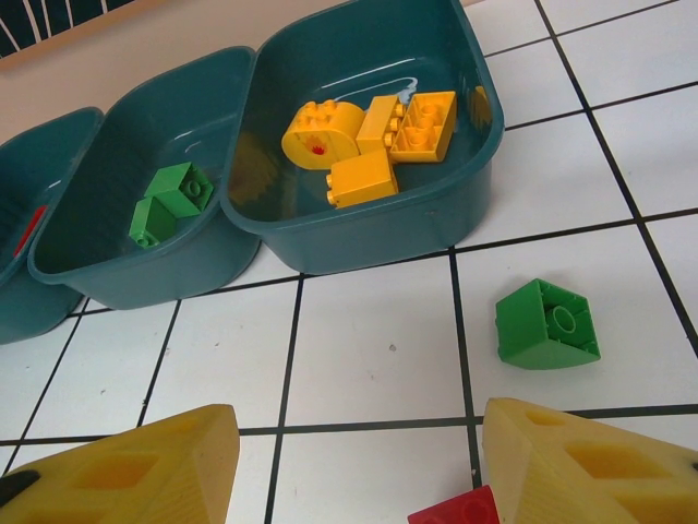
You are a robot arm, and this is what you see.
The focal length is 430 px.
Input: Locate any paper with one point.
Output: not in the image
Input: How far does the camera sit from point (683,380) (cm)? A rough figure will do. Number only.
Output: 18
Input: Tell me: point (543,313) or point (401,356), which is nearer the camera?
Output: point (543,313)
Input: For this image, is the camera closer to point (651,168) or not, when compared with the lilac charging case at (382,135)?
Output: not in view
Input: What is the true 3D distance from the red brick at (453,509) to point (506,355) (cm)? A rough figure will do. Number only.
Output: 8
